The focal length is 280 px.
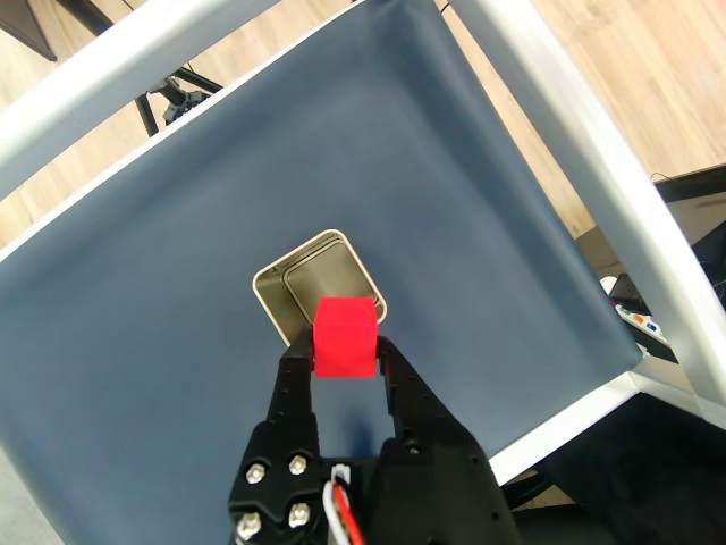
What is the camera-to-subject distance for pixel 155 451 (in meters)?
0.285

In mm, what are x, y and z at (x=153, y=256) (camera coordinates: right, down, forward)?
(-194, -16, 269)

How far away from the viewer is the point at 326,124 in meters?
0.258

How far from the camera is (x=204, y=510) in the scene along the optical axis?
28.7 centimetres

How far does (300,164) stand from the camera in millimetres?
263

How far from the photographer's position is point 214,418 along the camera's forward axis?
285mm

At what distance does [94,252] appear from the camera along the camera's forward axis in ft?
0.874

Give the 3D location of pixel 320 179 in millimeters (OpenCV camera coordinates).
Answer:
(-33, -87, 264)

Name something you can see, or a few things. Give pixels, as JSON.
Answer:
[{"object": "tin", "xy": [298, 268]}, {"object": "red cube", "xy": [344, 335]}]

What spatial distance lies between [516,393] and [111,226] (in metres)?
0.430

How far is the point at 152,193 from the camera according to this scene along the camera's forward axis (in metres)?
0.262

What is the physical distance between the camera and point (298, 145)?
0.855 feet

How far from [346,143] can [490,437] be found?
0.324m

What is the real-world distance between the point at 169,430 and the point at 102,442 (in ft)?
0.232

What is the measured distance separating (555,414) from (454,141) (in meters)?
0.289
